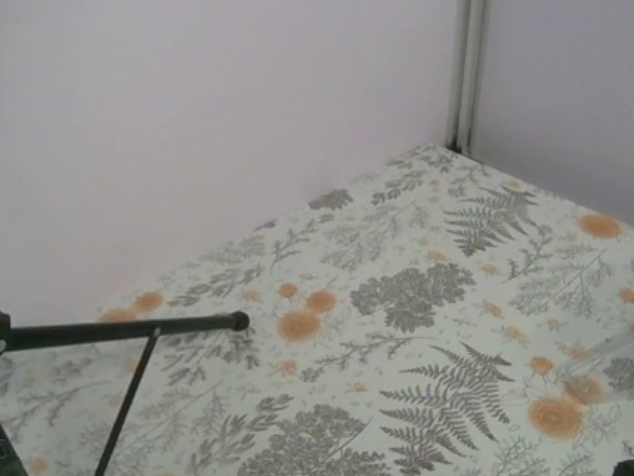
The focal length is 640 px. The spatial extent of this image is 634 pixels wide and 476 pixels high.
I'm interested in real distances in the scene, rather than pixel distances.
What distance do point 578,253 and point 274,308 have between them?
328mm

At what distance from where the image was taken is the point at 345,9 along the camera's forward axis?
2.277 ft

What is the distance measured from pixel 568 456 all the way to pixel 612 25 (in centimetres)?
47.5

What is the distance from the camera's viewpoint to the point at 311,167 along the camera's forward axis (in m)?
0.766

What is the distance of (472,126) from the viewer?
2.980 feet

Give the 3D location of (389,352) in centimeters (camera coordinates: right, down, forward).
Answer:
(6.5, 10.4, 57.6)

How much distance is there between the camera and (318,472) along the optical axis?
477 millimetres

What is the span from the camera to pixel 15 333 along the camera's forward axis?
0.340 meters

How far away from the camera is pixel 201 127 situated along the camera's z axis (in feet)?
2.077

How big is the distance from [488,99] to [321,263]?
1.183ft

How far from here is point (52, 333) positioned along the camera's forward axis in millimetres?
365

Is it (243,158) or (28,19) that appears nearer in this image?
(28,19)

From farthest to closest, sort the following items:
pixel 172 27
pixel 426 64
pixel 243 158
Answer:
1. pixel 426 64
2. pixel 243 158
3. pixel 172 27

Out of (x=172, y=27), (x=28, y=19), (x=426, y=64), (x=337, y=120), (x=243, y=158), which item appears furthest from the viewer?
(x=426, y=64)

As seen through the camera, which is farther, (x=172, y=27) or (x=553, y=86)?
(x=553, y=86)

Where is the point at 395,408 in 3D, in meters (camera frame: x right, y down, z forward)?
(0.064, 0.141, 0.523)

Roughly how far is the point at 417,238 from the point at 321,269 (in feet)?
0.390

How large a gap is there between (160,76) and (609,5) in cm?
48.5

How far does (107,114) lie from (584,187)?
0.579m

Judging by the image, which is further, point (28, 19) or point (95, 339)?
point (28, 19)

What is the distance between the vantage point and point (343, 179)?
2.673 feet

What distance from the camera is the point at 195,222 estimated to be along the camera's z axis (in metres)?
0.682

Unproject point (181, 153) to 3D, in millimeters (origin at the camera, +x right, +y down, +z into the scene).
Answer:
(-134, -83, 630)
